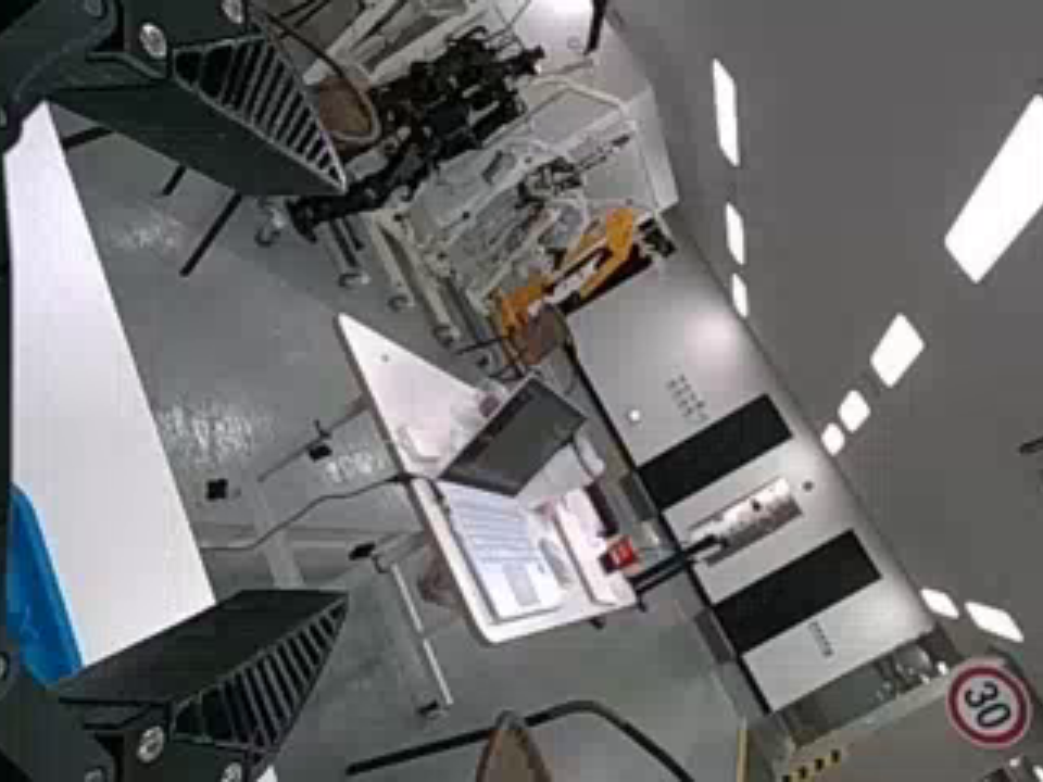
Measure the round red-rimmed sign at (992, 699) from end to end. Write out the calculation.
Actual size ≈ 43.3 cm
Endpoints: (960, 732), (1013, 679)
Size in pixels = √((1013 − 960)² + (732 − 679)²) = 75 px
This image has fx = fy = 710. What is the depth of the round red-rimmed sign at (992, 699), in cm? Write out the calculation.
Distance from the camera = focal length × actual size ÷ size in pixels = 710 × 43.3 ÷ 75 = 409.9 cm
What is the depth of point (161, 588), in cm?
44.5
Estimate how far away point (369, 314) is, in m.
3.498
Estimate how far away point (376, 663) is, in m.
2.012
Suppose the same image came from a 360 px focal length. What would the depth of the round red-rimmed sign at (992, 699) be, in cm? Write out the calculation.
Distance from the camera = focal length × actual size ÷ size in pixels = 360 × 43.3 ÷ 75 = 207.8 cm
